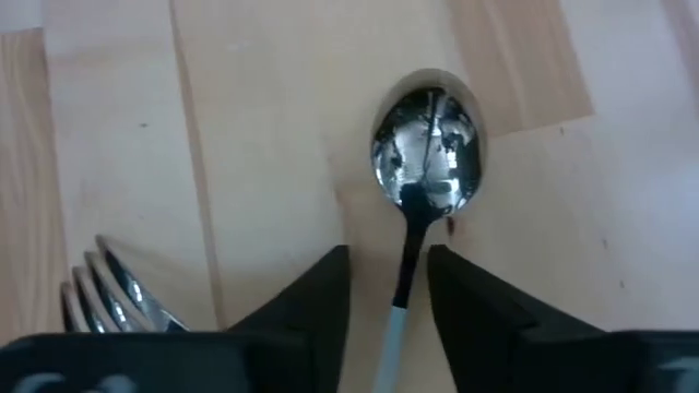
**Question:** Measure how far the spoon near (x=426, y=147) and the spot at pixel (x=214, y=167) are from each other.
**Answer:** Somewhere around 65 millimetres.

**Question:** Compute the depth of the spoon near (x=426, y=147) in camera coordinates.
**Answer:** Its depth is about 97 millimetres.

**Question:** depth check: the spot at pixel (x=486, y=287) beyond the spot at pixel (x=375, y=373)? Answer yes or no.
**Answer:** no

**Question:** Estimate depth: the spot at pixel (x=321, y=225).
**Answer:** Its depth is about 108 millimetres.

